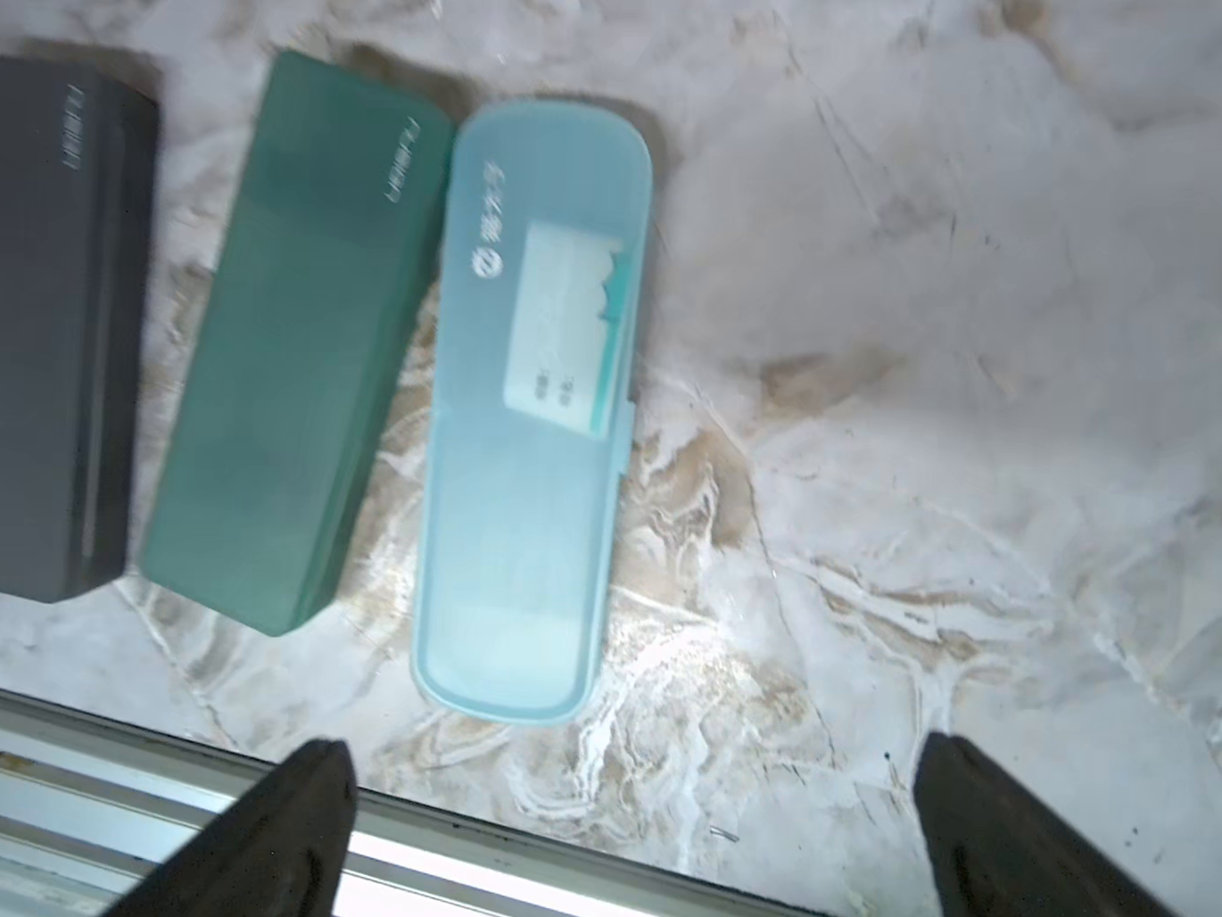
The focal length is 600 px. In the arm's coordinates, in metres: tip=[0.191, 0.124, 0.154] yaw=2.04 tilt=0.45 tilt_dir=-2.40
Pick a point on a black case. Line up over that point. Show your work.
Black case: at (48, 137)
Spot straight below the gripper: (689, 552)
Error right in the picture: about -0.239 m
Error up in the picture: about 0.146 m
Picture right, in the arm's axes = (cos(yaw), sin(yaw)) = (cos(2.04), sin(2.04)) = (-0.452, 0.892)
Picture up, in the arm's axes = (-sin(yaw), cos(yaw)) = (-0.892, -0.452)
Move = error right * picture right + error up * picture up = -0.239 * (-0.452, 0.892) + 0.146 * (-0.892, -0.452) = (-0.022, -0.279) m
Goal = tip + move = (0.191, 0.124) + (-0.022, -0.279) = (0.169, -0.155) m
Length of the move = sqrt((-0.022)^2 + (-0.279)^2) = 0.280 m
Lined up already (within 0.02 m)? 0.280 >= 0.02, so no
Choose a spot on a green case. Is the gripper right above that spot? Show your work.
Green case: at (322, 279)
Spot straight below the gripper: (689, 552)
Error right in the picture: about -0.133 m
Error up in the picture: about 0.096 m
Picture right, in the arm's axes = (cos(yaw), sin(yaw)) = (cos(2.04), sin(2.04)) = (-0.452, 0.892)
Picture up, in the arm's axes = (-sin(yaw), cos(yaw)) = (-0.892, -0.452)
Move = error right * picture right + error up * picture up = -0.133 * (-0.452, 0.892) + 0.096 * (-0.892, -0.452) = (-0.026, -0.162) m
Goal = tip + move = (0.191, 0.124) + (-0.026, -0.162) = (0.165, -0.038) m
Length of the move = sqrt((-0.026)^2 + (-0.162)^2) = 0.164 m
Lined up (within 0.02 m)? 0.164 >= 0.02, so no
